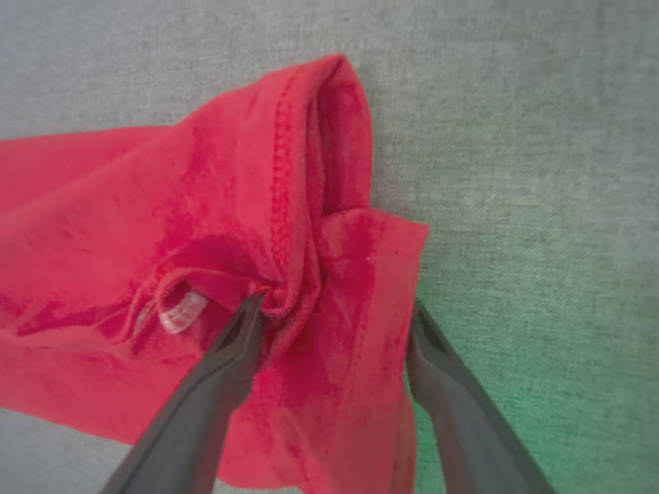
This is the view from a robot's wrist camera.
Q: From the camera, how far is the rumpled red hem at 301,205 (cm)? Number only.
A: 8.6
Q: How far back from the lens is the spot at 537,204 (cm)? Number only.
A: 9.1
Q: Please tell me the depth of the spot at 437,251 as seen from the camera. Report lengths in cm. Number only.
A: 9.8
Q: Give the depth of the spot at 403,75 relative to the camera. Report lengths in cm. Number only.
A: 10.1
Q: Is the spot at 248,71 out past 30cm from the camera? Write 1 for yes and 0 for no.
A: 0
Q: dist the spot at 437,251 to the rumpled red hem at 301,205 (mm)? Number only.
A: 42
